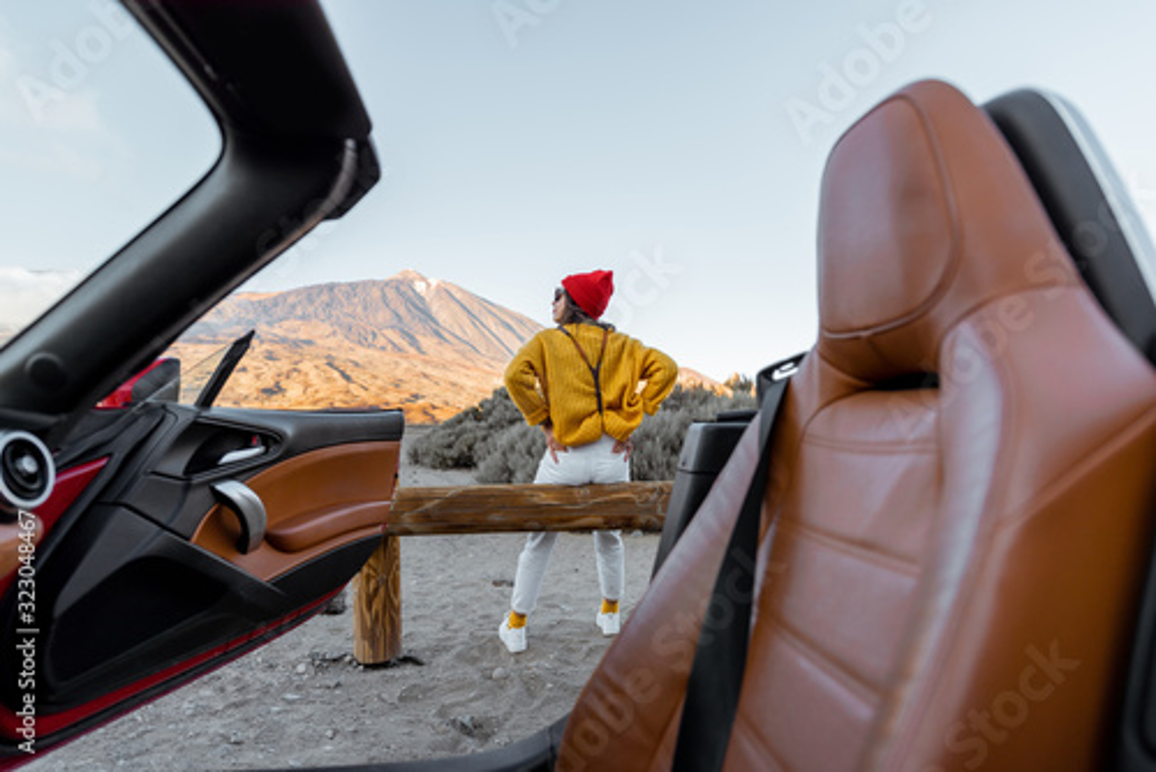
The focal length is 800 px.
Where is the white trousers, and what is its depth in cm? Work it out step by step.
Position in the image: (604, 542)
Opposite edges: (528, 613), (604, 435)
Size in the image = sqrt((604 - 528)**2 + (613 - 435)**2) = 194 px
Real size ~ 82.7 cm
Depth = focal length * real size / size in the image = 800 * 82.7 / 194 = 341.0 cm
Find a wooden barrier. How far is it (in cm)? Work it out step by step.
Position in the image: (484, 521)
Opposite edges: (354, 592), (671, 484)
Size in the image = sqrt((671 - 354)**2 + (592 - 484)**2) = 335 px
Real size ~ 131.5 cm
Depth = focal length * real size / size in the image = 800 * 131.5 / 335 = 314.0 cm
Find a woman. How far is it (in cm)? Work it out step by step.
Position in the image: (581, 424)
Opposite edges: (521, 650), (599, 271)
Size in the image = sqrt((599 - 521)**2 + (650 - 271)**2) = 387 px
Real size ~ 167.8 cm
Depth = focal length * real size / size in the image = 800 * 167.8 / 387 = 346.9 cm
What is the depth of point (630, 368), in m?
3.54
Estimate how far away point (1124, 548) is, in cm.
102.1
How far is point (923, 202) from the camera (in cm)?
116.8
